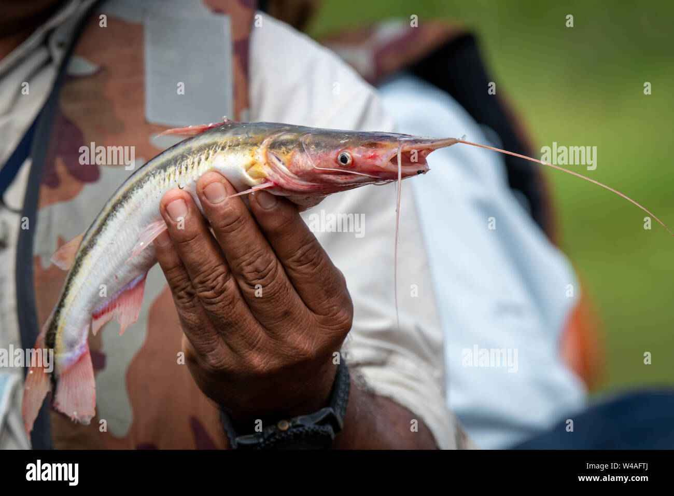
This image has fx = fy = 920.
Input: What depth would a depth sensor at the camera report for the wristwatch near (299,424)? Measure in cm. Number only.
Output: 47.3
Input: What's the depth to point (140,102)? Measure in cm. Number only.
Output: 56.8
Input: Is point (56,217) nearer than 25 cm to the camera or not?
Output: No
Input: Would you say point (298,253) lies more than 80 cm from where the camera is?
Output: No
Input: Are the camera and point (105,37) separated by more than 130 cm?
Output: No
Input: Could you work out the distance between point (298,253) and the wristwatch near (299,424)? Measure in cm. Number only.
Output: 9.9
